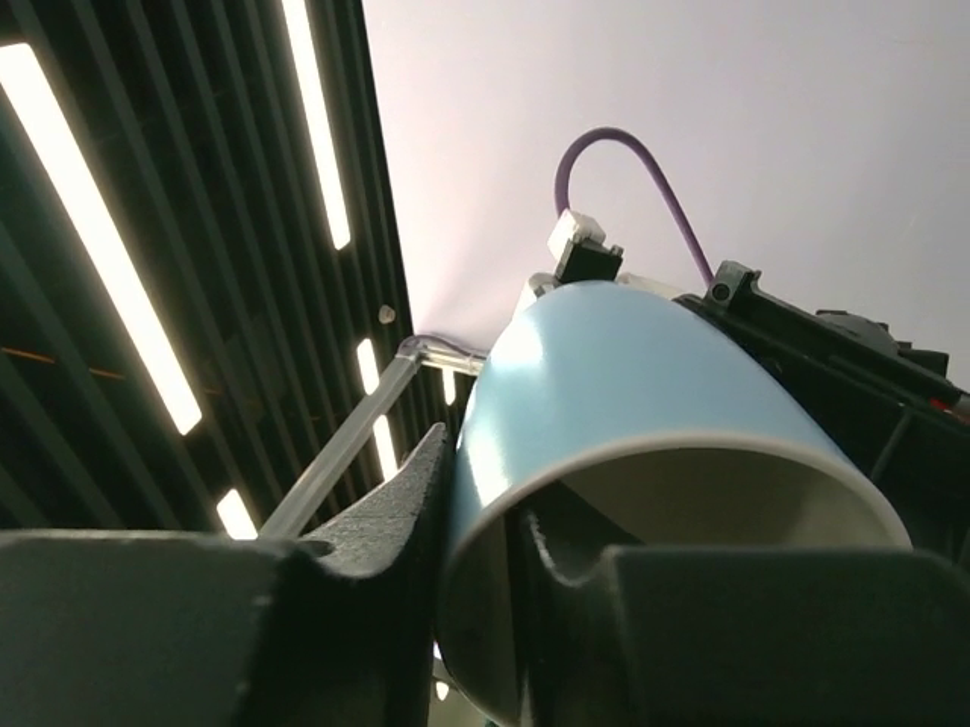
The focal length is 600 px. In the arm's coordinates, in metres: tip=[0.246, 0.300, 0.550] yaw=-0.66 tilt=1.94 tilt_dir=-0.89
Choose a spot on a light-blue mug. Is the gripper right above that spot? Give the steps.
Light-blue mug: at (611, 394)
Going straight down, the gripper lands at: (814, 533)
Gap right in the picture ≈ -0.015 m
Gap up in the picture ≈ -0.037 m, ignoring height (the point only appears above the landing spot because of the viewpoint)
Picture right, in the arm's axes = (cos(yaw), sin(yaw)) = (cos(-0.66), sin(-0.66)) = (0.790, -0.613)
Picture up, in the arm's axes = (-sin(yaw), cos(yaw)) = (0.613, 0.790)
Move = gap right * picture right + gap up * picture up = -0.015 * (0.790, -0.613) + (-0.037) * (0.613, 0.790) = (-0.035, -0.020) m
Target = tip + move = (0.246, 0.300) + (-0.035, -0.020) = (0.211, 0.280) m
Length of the move = sqrt((-0.035)^2 + (-0.020)^2) = 0.040 m
Lined up (within 0.02 m)? 0.040 >= 0.02, so no
